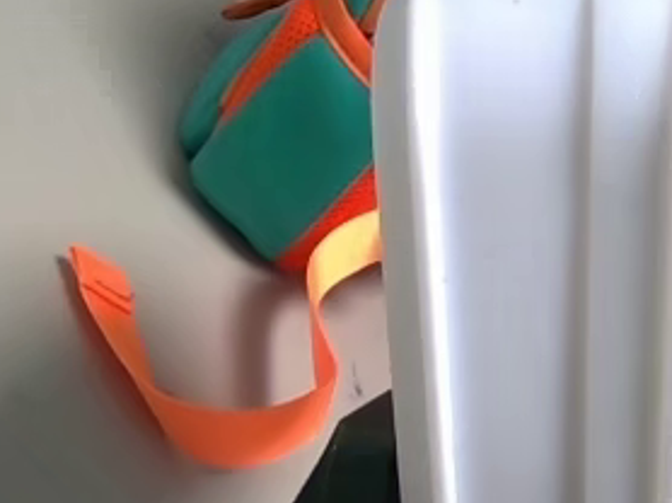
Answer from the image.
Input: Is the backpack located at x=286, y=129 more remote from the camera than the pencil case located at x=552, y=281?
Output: yes
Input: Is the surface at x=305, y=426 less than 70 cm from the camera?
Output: yes
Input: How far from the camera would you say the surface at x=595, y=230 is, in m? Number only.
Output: 0.077
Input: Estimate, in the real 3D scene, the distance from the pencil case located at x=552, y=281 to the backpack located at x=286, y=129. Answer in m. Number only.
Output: 0.335
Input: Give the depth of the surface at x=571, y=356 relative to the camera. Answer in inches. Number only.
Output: 3.1
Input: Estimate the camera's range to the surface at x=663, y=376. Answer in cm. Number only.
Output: 7.7
